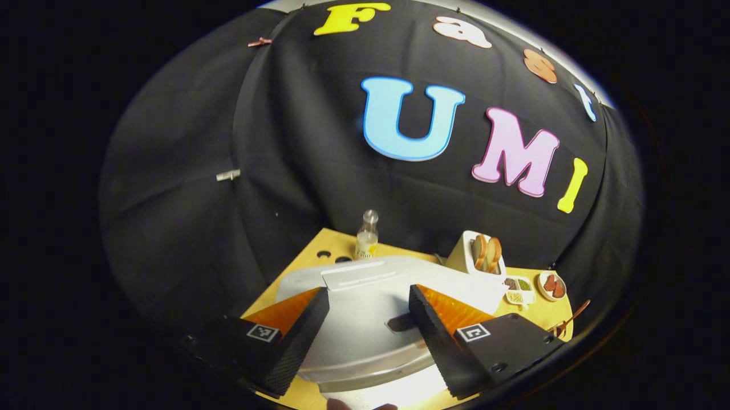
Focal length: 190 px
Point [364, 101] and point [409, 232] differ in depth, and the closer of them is point [364, 101].
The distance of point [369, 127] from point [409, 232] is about 17.4 inches.
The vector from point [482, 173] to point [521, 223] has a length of 12.0 inches.
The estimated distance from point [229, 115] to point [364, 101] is 20.7 inches.
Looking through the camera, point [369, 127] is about 20.5 inches away.
